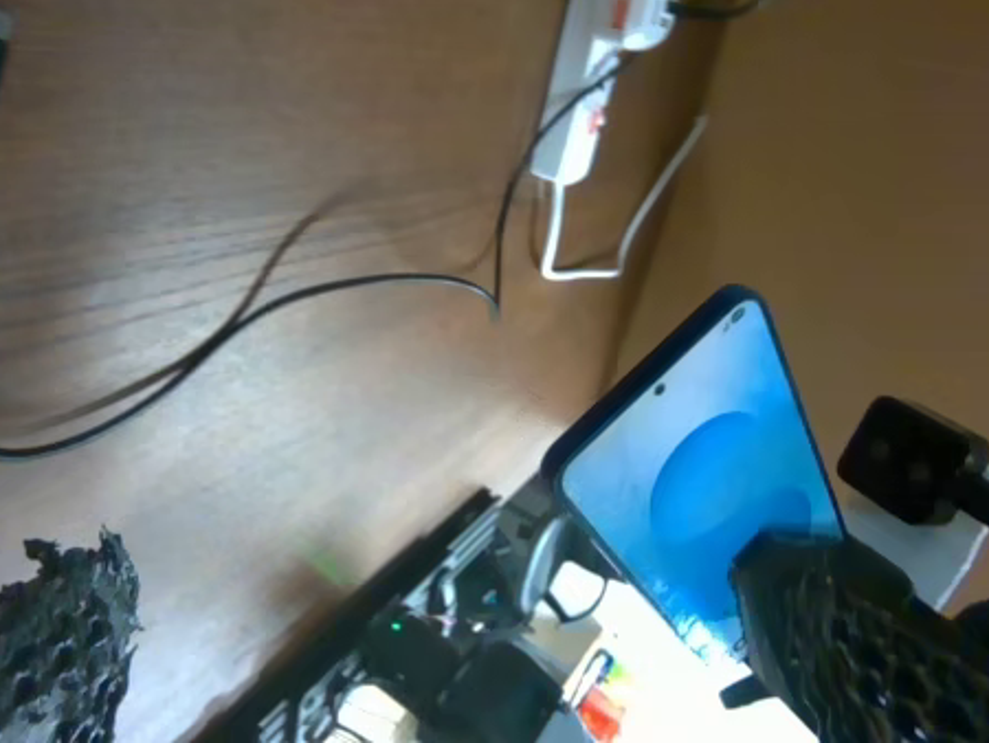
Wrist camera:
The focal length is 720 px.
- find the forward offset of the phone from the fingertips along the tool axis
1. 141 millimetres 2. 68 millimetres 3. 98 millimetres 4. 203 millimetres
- 3
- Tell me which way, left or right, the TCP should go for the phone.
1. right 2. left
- 1
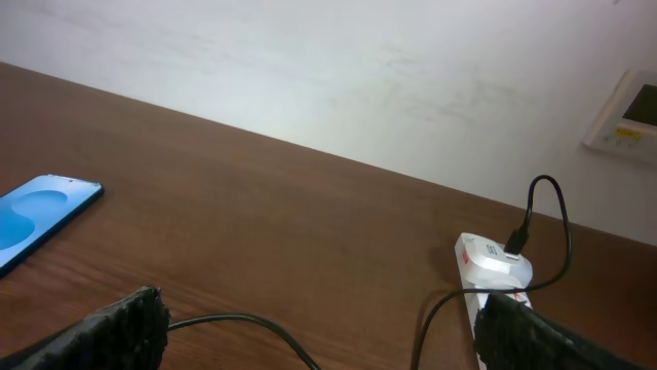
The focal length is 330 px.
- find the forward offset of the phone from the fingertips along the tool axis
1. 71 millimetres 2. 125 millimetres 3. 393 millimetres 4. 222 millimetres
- 4
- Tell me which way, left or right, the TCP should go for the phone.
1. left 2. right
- 1
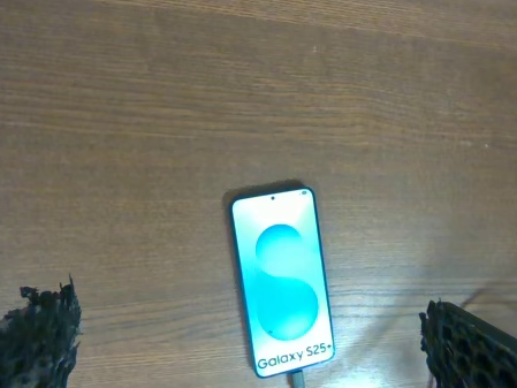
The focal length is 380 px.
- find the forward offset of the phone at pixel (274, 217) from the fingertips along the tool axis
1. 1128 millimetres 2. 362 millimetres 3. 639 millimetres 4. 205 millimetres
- 4
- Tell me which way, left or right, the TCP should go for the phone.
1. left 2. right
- 2
